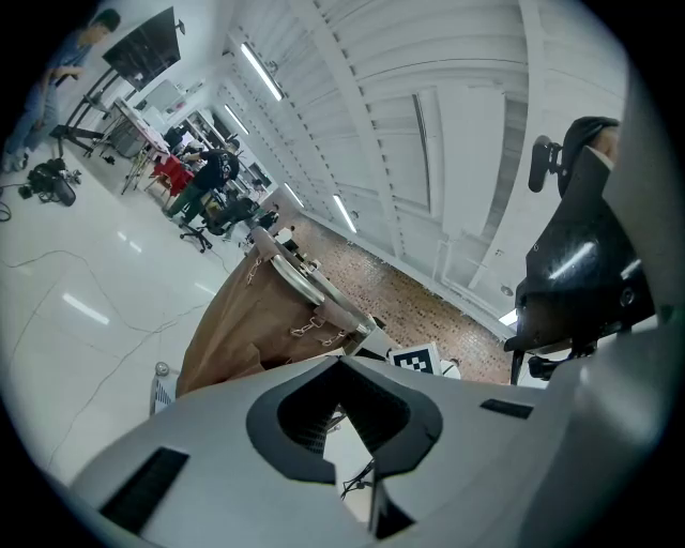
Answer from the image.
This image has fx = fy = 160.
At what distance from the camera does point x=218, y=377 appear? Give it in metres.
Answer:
0.278 metres
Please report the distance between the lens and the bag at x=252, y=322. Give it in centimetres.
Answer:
30.3 centimetres
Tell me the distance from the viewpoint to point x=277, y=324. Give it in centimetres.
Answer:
31.1 centimetres
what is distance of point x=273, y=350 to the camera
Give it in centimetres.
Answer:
31.6 centimetres
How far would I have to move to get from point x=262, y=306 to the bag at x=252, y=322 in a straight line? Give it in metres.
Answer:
0.042 metres
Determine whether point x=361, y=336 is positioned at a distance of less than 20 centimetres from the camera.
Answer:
nope
